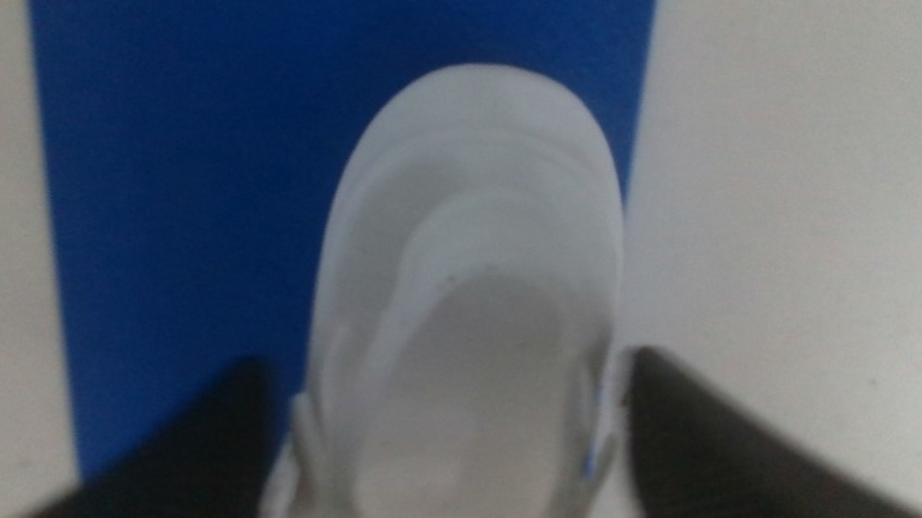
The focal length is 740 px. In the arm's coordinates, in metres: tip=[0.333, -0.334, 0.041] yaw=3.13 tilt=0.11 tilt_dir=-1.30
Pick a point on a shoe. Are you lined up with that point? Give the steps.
Shoe: pixel (470, 240)
Spot straight below the gripper: (453, 405)
Gap right in the image: about 0.003 m
Gap up in the image: about 0.027 m
Image right, in the arm's axes = (cos(yaw), sin(yaw)) = (cos(3.13), sin(3.13)) = (-1.000, 0.012)
Image up, in the arm's axes = (-sin(yaw), cos(yaw)) = (-0.012, -1.000)
Move = gap right * image right + gap up * image up = 0.003 * (-1.000, 0.012) + 0.027 * (-0.012, -1.000) = (-0.003, -0.027) m
Target = tip + move = (0.333, -0.334) + (-0.003, -0.027) = (0.330, -0.361) m
Length of the move = sqrt((-0.003)^2 + (-0.027)^2) = 0.027 m
Lined up (within 0.02 m)? 0.027 >= 0.02, so no
